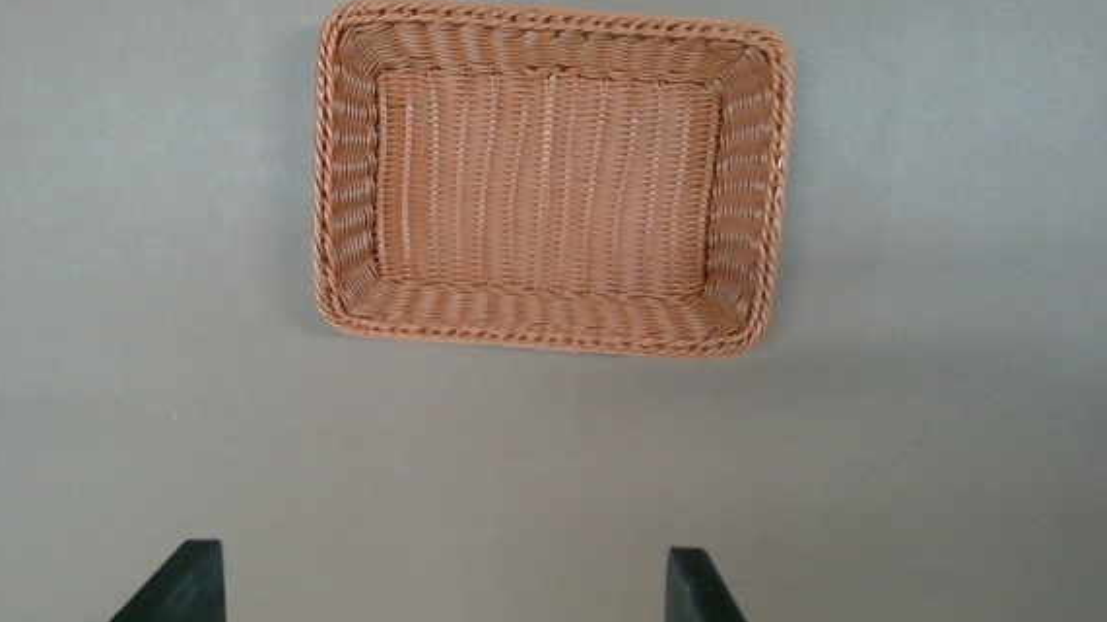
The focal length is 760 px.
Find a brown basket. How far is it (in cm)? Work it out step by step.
Location: (540, 177)
Edge pixels: (317, 162), (782, 194)
Apparent size = √((782 − 317)² + (194 − 162)²) = 466 px
Actual size ≈ 34.1 cm
Depth = focal length × actual size / apparent size = 760 × 34.1 / 466 = 55.6 cm
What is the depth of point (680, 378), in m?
0.63
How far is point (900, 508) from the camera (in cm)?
64.9
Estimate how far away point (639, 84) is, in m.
0.59
